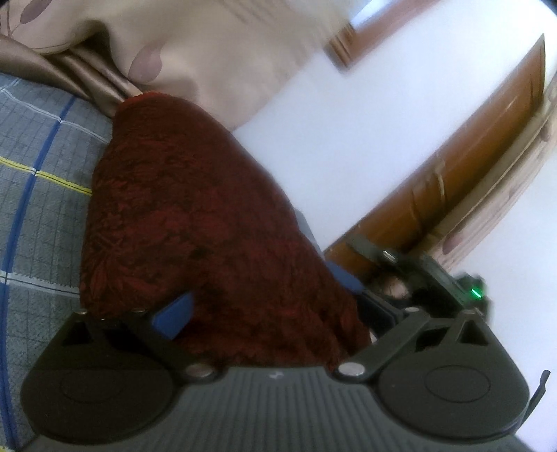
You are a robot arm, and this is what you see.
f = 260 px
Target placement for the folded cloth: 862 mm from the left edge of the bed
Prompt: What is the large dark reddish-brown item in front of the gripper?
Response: A piece of fabric, possibly a garment

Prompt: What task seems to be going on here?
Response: Handling or folding fabric

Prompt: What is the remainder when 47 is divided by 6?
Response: The remainder is 5.

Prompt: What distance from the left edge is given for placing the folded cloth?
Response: The given distance is 862 mm.

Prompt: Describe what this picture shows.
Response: A black gripper is at a dark reddish-brown piece of fabric on a striped blue-grey surface, with spotted beige cloth, a white wall and brown woodwork behind it.

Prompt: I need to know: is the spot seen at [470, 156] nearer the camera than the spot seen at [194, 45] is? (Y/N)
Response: N

